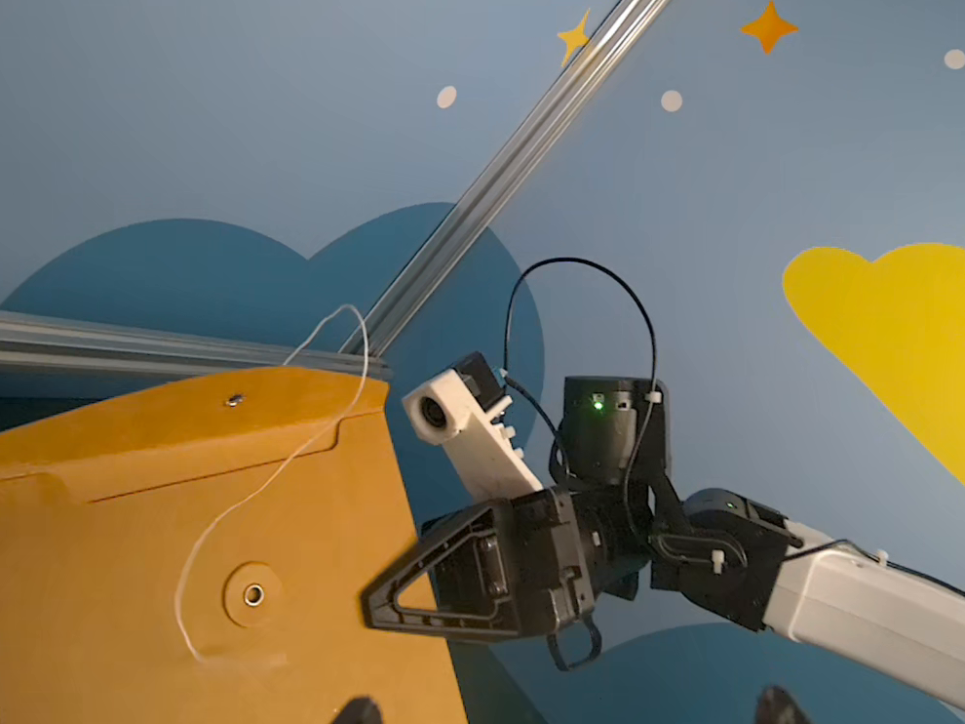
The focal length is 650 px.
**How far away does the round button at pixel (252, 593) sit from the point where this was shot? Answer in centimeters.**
Approximately 27.5 cm

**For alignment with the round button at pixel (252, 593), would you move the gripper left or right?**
Left

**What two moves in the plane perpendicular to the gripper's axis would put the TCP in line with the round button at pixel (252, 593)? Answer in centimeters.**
13.3 cm left, then 12.8 cm down

